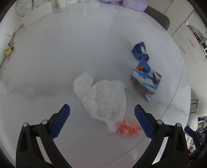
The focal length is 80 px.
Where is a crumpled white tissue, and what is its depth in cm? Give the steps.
Location: (103, 95)
Edge pixels: (78, 98), (125, 108)
Apparent size = √((125 − 78)² + (108 − 98)²) = 48 px
Physical size ≈ 9.6 cm
Distance = focal length × physical size ÷ apparent size = 80 × 9.6 ÷ 48 = 16.0 cm
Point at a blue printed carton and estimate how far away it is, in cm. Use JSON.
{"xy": [146, 78], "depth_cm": 13.5}
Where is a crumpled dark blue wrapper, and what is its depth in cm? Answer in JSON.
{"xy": [140, 51], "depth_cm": 17.1}
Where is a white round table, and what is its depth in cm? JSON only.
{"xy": [51, 64], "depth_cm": 15.9}
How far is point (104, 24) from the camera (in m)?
0.217
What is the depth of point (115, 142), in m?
0.132
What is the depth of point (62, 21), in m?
0.208
